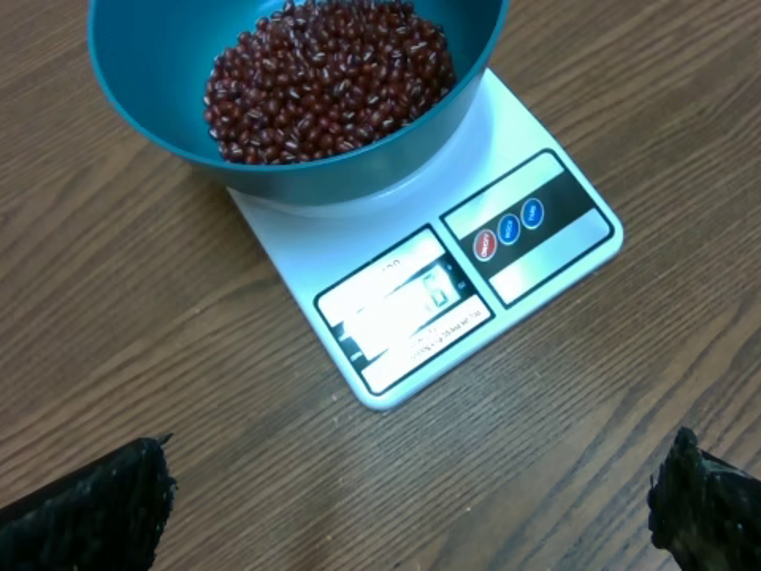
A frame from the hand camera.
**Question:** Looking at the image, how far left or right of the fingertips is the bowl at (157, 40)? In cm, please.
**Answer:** 12.1 centimeters left.

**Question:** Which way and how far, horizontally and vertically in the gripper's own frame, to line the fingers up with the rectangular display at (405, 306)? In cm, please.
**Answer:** 0.8 centimeters left and 4.4 centimeters down.

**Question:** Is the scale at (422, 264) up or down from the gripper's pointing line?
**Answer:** Down.

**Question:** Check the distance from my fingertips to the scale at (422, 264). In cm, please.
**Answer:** 16.0 centimeters.

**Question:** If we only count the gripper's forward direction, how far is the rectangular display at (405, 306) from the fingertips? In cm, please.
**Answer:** 14.4 centimeters.

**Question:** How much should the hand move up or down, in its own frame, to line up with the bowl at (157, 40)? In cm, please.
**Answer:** 7.1 centimeters up.

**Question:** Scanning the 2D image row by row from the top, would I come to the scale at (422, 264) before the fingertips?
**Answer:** Yes.

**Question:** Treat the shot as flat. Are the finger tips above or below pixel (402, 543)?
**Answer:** Above.

